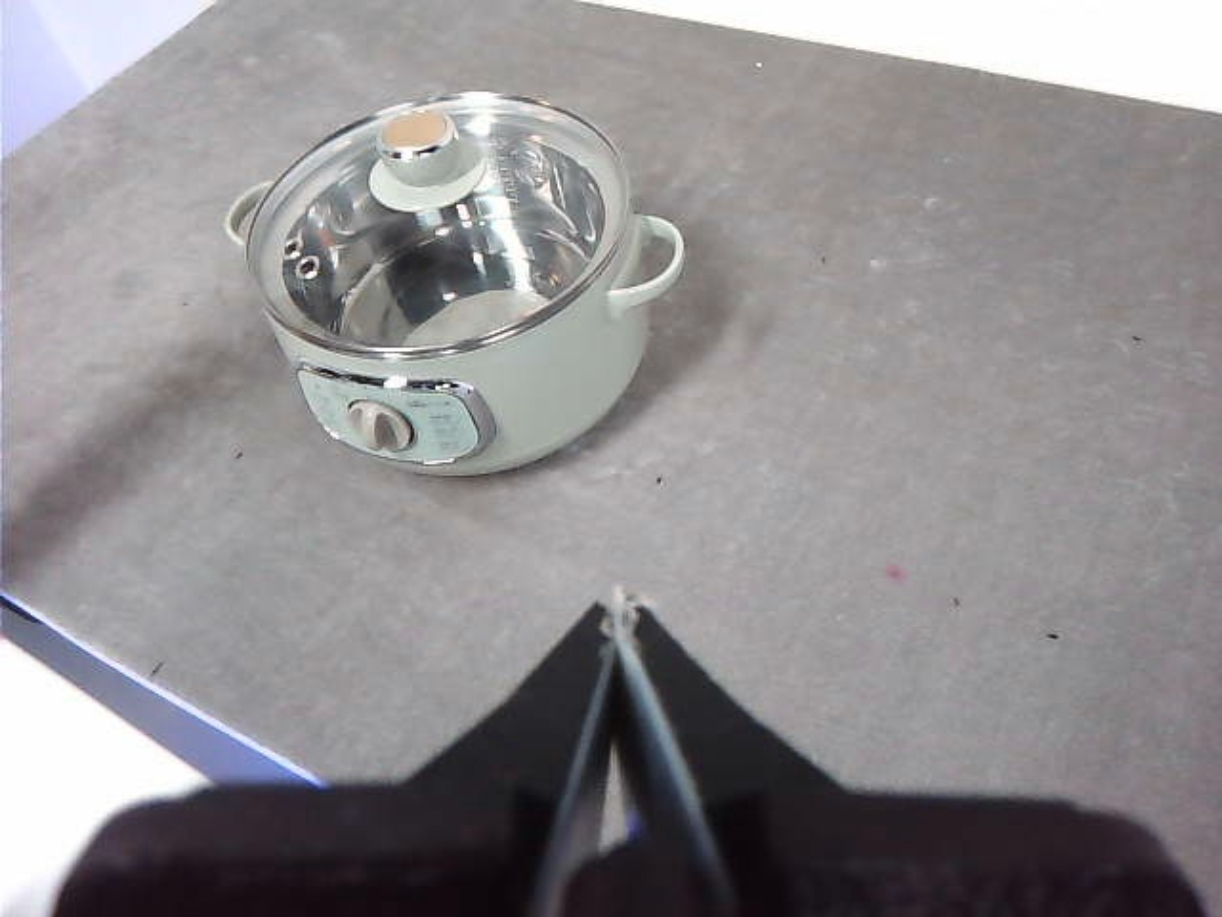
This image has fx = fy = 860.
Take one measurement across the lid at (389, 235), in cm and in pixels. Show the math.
Actual size ≈ 23.2 cm
Edges: (248, 261), (628, 192)
Size in the image = sqrt((628 - 248)^2 + (261 - 192)^2) = 386 px
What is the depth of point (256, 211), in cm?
53.5
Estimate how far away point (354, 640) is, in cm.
51.7
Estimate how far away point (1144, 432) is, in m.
0.546
